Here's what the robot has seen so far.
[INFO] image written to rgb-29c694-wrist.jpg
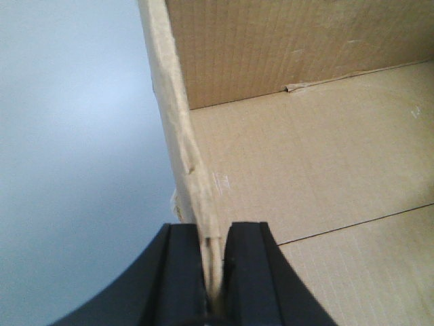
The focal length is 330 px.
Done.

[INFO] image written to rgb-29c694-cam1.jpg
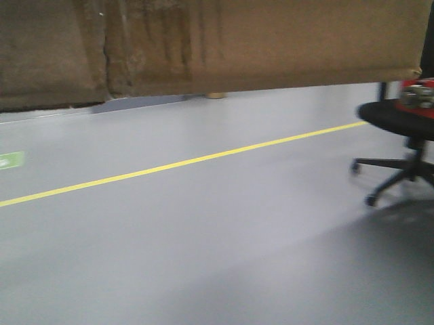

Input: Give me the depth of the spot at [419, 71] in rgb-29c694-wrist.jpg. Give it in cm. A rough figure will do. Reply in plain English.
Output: Its depth is about 36cm.
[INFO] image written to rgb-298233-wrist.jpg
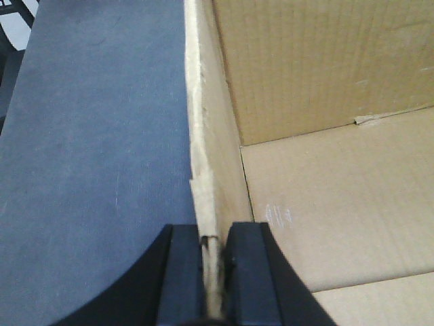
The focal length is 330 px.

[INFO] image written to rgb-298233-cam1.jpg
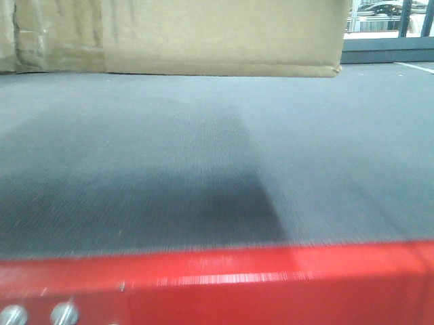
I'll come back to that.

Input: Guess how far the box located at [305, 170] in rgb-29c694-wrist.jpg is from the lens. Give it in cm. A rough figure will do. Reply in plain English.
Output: Approximately 31cm.
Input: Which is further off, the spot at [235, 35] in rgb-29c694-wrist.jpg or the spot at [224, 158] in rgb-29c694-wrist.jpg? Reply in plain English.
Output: The spot at [224, 158] in rgb-29c694-wrist.jpg is the more distant one.
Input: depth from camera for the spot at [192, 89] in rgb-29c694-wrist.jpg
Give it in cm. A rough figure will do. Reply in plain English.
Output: Depth: 31cm.
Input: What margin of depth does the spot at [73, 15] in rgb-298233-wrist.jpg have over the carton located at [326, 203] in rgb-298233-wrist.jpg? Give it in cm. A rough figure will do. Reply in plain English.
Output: Just about 49cm.
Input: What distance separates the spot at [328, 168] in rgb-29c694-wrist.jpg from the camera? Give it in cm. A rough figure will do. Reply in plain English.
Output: Around 31cm.
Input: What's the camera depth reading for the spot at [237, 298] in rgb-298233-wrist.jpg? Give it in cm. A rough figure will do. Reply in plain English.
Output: Somewhere near 7cm.
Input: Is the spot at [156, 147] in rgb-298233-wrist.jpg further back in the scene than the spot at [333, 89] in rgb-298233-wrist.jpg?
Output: Yes.
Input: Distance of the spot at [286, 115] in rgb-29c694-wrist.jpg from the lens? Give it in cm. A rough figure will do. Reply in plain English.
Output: Somewhere near 34cm.
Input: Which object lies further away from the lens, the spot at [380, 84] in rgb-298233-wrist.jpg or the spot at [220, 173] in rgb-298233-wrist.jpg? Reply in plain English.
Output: Looks like the spot at [380, 84] in rgb-298233-wrist.jpg.
